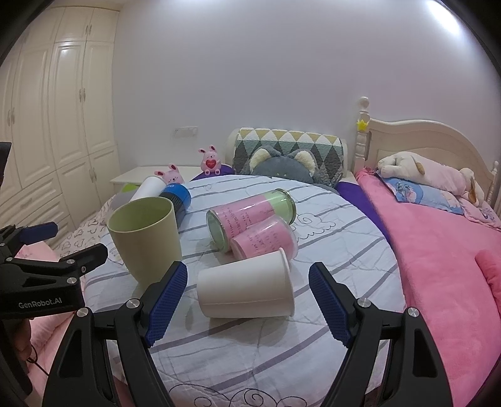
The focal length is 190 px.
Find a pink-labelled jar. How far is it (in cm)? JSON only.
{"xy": [263, 238], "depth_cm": 22.7}
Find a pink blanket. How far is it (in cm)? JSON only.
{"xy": [413, 225], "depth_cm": 57.6}
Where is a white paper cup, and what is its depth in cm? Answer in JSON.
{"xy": [254, 287], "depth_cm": 15.7}
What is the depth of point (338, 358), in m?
0.132
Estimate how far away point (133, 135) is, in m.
1.548
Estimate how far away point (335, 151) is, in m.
1.002
